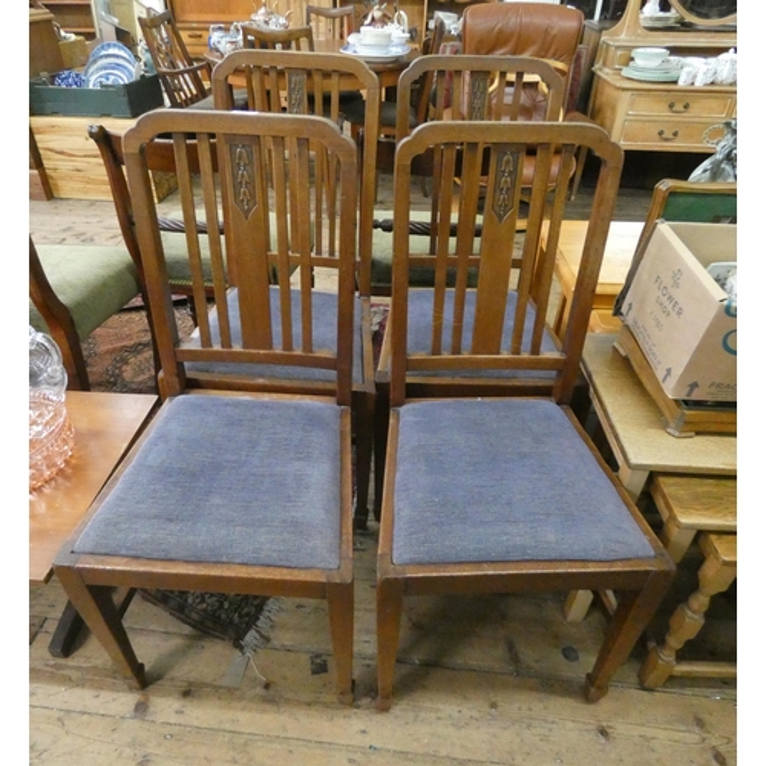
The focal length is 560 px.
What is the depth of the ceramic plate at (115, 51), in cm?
320.9
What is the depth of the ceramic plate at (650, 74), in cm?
295.3
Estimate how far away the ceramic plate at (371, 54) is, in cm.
272.7
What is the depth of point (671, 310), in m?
0.981
